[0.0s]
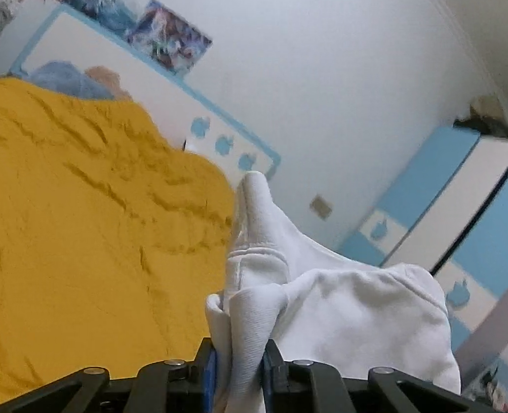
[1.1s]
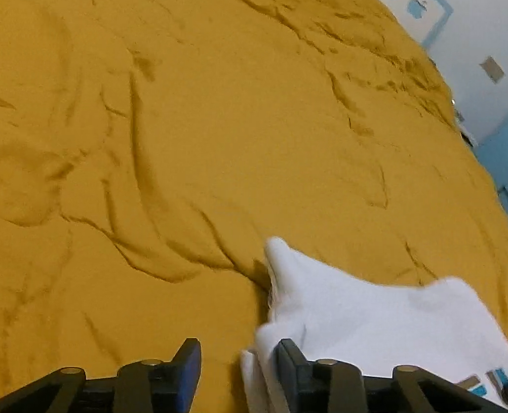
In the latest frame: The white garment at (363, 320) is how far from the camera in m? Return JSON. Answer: {"result_m": 0.21}
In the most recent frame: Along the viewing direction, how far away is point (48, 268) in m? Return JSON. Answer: {"result_m": 0.16}
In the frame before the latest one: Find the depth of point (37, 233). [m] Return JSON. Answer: {"result_m": 0.56}
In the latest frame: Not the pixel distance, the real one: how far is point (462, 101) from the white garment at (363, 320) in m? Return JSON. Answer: {"result_m": 2.10}
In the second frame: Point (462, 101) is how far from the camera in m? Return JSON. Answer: {"result_m": 1.83}
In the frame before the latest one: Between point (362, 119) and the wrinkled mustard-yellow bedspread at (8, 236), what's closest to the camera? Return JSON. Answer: {"result": "wrinkled mustard-yellow bedspread at (8, 236)"}
